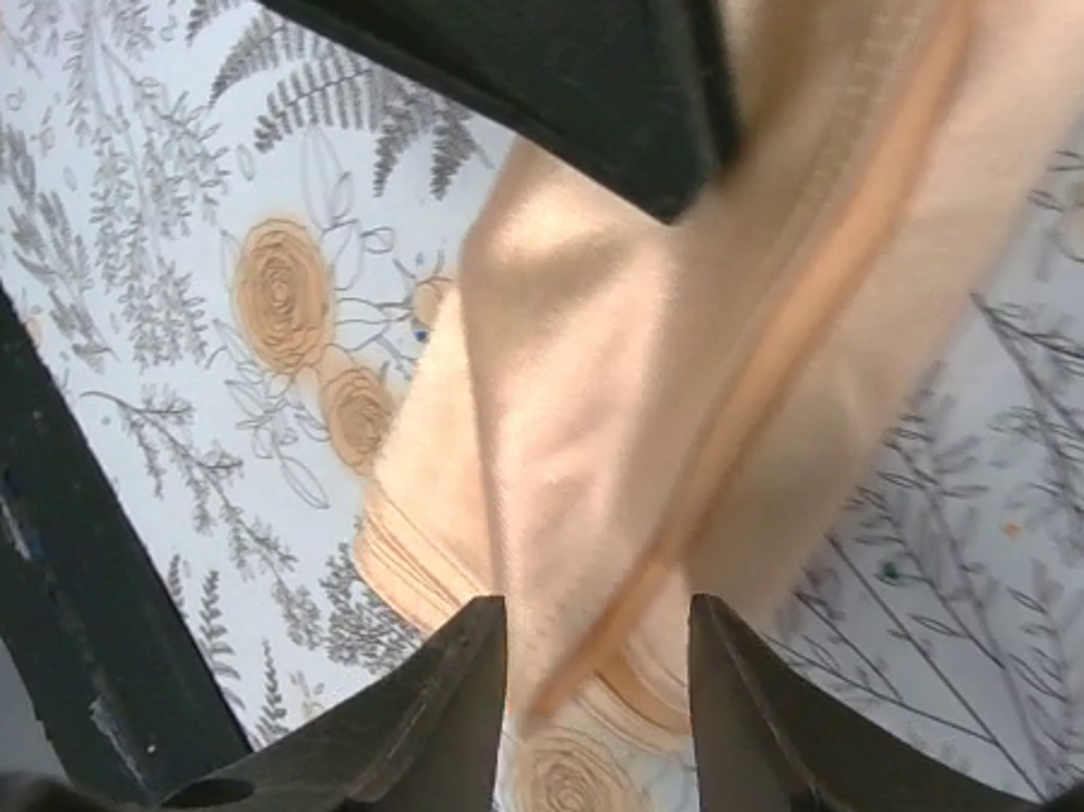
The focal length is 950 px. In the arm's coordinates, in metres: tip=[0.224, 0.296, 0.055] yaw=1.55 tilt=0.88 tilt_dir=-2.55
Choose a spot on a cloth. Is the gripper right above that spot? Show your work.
Cloth: pixel (647, 407)
Spot straight below the gripper: (708, 568)
Offset right in the picture: about -0.011 m
Offset up in the picture: about 0.030 m
Picture right, in the arm's axes = (cos(yaw), sin(yaw)) = (cos(1.55), sin(1.55)) = (0.021, 1.000)
Picture up, in the arm's axes = (-sin(yaw), cos(yaw)) = (-1.000, 0.021)
Move = offset right * picture right + offset up * picture up = -0.011 * (0.021, 1.000) + 0.030 * (-1.000, 0.021) = (-0.030, -0.010) m
Goal = tip + move = (0.224, 0.296) + (-0.030, -0.010) = (0.194, 0.286) m
Distance to move = sqrt((-0.030)^2 + (-0.010)^2) = 0.032 m
Lined up (within 0.02 m)? 0.032 >= 0.02, so no
